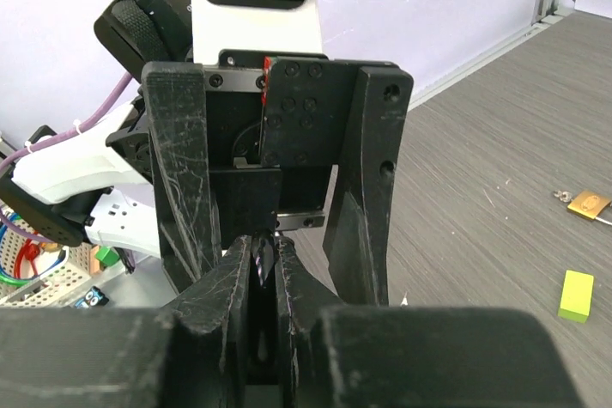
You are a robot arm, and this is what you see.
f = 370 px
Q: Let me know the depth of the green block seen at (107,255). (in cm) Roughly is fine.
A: The green block seen at (107,255) sits about 76 cm away.
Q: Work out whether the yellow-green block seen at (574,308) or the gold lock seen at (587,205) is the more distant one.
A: The gold lock sits farther back.
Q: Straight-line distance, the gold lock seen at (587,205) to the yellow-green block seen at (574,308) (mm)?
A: 153 mm or so.
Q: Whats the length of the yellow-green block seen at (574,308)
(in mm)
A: It's 53 mm long.
